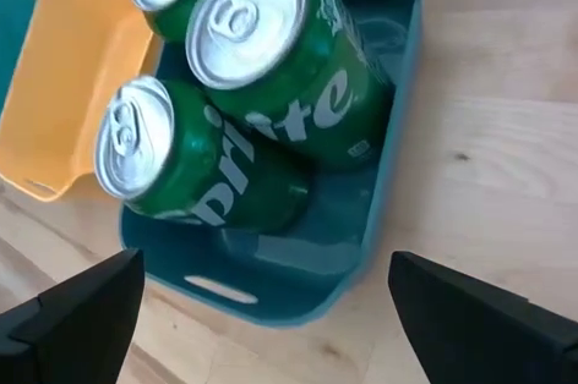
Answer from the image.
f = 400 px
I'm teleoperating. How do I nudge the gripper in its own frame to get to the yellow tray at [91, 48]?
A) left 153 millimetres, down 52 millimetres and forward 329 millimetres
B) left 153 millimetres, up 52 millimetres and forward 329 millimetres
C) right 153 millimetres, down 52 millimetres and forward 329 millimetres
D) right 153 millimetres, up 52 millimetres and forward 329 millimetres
B)
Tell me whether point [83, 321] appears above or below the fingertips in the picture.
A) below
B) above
A)
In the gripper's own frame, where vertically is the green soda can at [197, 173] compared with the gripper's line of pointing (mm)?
up 3 millimetres
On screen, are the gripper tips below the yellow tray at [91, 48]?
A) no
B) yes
B)
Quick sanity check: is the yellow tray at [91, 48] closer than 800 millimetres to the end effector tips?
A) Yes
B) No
A)
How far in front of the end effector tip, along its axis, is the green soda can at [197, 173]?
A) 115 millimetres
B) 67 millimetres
B)
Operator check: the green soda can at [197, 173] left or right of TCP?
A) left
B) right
A)
